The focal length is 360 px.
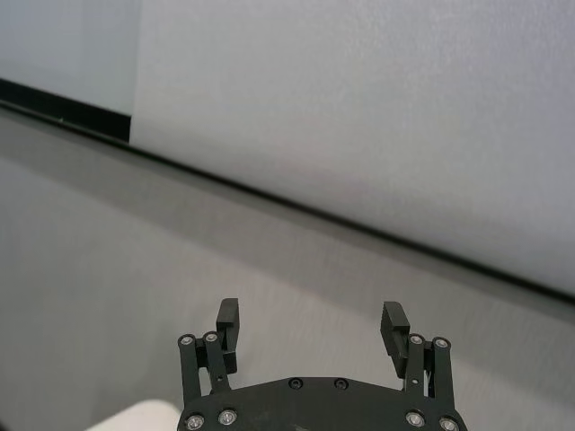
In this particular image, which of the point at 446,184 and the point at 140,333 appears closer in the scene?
the point at 446,184

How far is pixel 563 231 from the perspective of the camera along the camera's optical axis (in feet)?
1.191

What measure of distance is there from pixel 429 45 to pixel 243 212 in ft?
1.068

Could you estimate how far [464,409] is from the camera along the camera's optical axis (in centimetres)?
44.6

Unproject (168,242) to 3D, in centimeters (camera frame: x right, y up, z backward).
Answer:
(-21.0, -4.5, -62.5)

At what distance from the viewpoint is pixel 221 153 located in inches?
20.08

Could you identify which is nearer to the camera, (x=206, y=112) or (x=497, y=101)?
(x=497, y=101)

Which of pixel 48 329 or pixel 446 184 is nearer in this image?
pixel 446 184

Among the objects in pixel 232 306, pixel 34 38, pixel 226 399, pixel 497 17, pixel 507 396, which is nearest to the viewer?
pixel 226 399

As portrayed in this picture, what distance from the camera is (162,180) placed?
60.8 cm

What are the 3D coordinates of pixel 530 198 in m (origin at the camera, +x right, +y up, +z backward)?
(0.254, 0.019, -0.367)

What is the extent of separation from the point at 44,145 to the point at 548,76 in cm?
88.2

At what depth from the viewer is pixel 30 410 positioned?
3.346 ft

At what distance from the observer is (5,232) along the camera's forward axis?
900mm

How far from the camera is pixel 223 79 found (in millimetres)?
484

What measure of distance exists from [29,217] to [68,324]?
0.891ft

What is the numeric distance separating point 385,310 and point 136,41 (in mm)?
553

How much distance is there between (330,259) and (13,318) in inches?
38.12

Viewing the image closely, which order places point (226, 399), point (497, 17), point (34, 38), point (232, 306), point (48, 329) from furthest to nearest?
1. point (48, 329)
2. point (34, 38)
3. point (497, 17)
4. point (232, 306)
5. point (226, 399)

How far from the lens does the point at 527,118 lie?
1.146 ft

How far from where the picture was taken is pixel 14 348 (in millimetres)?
993

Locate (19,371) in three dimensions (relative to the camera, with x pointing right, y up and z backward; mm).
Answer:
(-768, -441, -1006)

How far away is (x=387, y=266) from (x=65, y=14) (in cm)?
66.3
